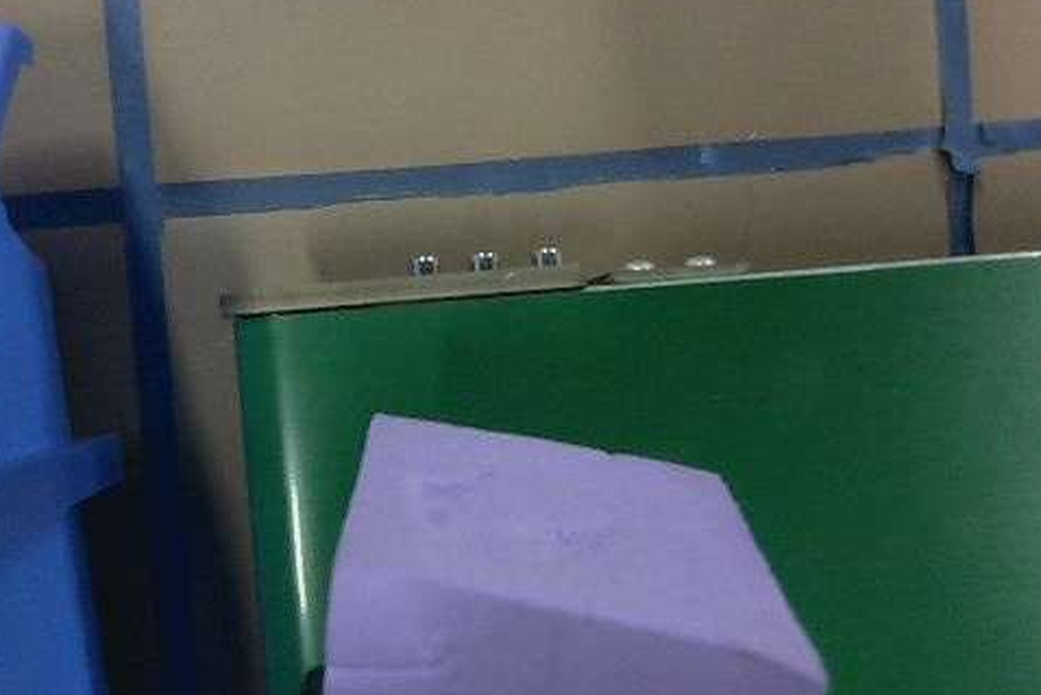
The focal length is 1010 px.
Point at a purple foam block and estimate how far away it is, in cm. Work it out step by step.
Position in the image: (573, 661)
Opposite edges: (327, 648), (811, 648)
Size in the image = 811 - 327 = 484 px
Physical size ≈ 6.0 cm
Depth = focal length · physical size / size in the image = 1010 · 6.0 / 484 = 12.5 cm
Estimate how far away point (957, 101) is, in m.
0.301
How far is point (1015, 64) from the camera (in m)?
0.302
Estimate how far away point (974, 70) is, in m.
0.301
